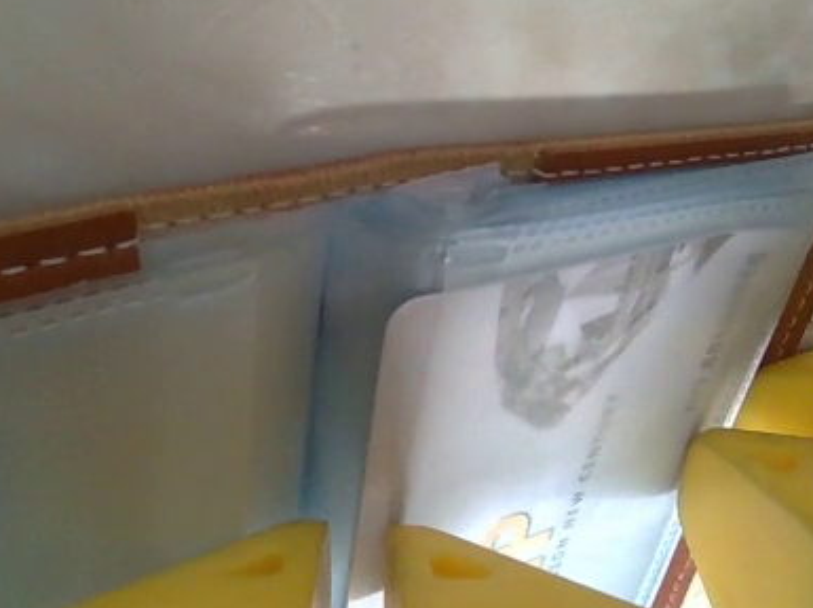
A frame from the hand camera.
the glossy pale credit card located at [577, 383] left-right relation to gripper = right
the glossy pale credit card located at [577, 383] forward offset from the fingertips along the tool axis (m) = 0.008
